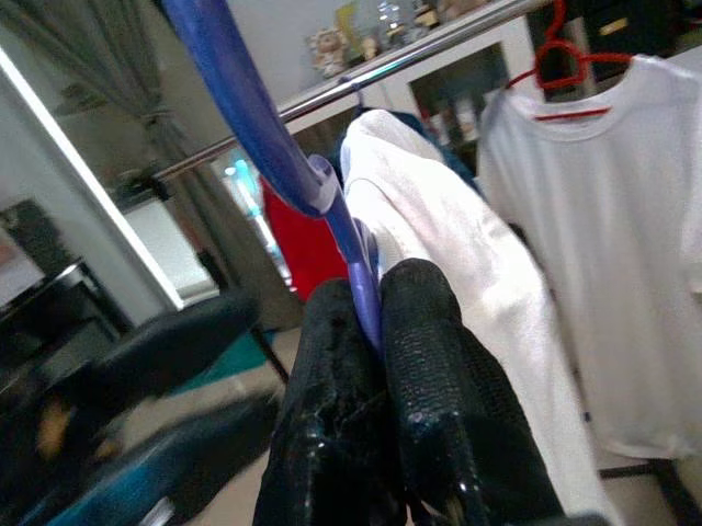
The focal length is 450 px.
[request] How far off is the surface at 450,312 from whoever took this picture? (in centimetres)
[reply] 7.2
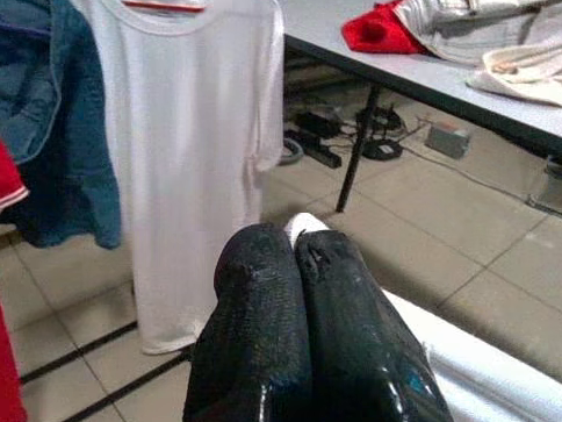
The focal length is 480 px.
[request] How far off is the surface at 246,45 from whoever took this picture? (in centimetres)
[reply] 70.1
